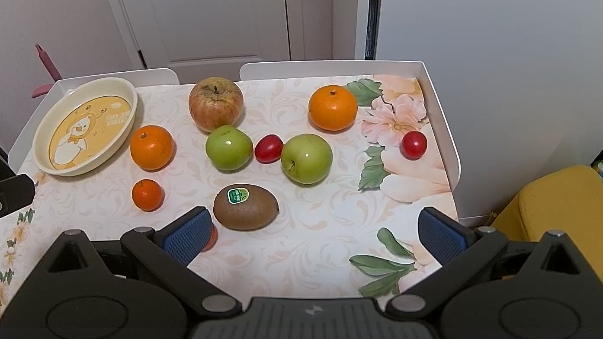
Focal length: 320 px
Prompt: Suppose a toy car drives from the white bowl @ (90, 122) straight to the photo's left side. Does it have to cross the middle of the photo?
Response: no

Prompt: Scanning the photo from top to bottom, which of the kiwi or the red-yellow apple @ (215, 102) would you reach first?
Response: the red-yellow apple

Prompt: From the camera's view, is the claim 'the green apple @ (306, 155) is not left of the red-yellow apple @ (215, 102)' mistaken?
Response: no

